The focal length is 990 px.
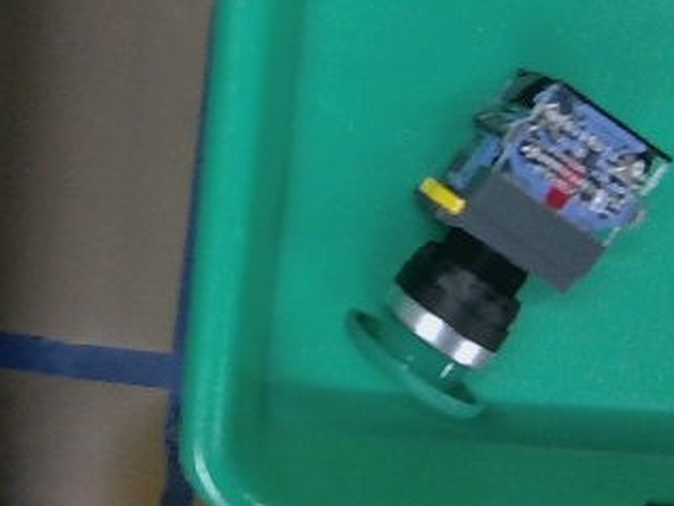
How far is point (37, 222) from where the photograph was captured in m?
0.24

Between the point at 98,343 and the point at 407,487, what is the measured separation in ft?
0.28

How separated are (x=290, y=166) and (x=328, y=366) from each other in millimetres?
54

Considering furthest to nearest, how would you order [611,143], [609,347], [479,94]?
[609,347] > [479,94] > [611,143]

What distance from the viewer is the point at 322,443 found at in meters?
0.26

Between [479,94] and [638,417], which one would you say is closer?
[479,94]

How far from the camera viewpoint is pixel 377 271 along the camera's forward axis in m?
0.25

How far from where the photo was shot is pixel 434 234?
250mm

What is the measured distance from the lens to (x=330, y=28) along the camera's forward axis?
23.1 centimetres

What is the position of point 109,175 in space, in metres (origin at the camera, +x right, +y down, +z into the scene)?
(-0.056, -0.019, 0.239)

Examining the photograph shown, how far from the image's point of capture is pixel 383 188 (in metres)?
0.24

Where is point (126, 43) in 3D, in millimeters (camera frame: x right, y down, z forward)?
(-50, -50, 229)

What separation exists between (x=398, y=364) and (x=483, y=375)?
0.03 meters

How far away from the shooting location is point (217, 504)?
0.24 metres

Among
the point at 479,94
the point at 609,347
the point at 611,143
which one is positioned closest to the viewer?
the point at 611,143

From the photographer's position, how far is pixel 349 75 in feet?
0.77

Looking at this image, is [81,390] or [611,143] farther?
[81,390]

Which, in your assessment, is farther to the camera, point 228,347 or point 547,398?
point 547,398

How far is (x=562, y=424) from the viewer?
0.27 metres

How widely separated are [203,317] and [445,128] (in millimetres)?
75

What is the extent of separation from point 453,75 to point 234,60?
58 mm

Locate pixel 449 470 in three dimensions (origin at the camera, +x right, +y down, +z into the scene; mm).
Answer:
(29, 56, 261)
